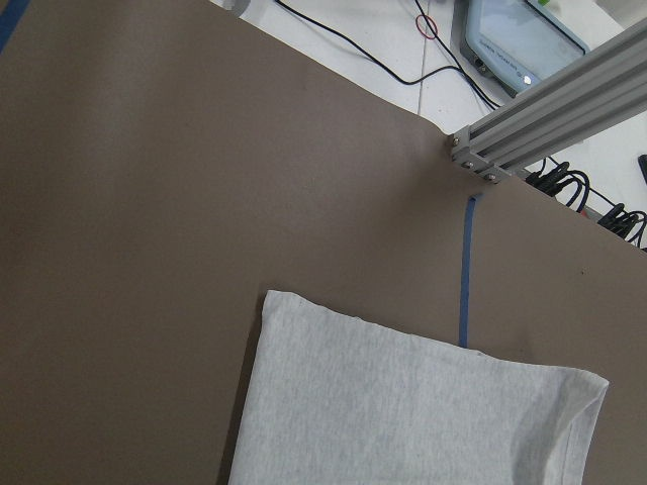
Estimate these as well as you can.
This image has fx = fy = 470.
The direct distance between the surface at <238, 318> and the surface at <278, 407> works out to 0.064 meters.
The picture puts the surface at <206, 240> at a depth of 0.320 meters.
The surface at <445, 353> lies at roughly 0.398 meters from the camera.
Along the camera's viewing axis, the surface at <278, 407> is 0.310 meters out.
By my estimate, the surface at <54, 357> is 0.257 meters from the camera.
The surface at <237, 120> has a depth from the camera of 0.360 meters.
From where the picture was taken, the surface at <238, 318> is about 0.316 meters away.
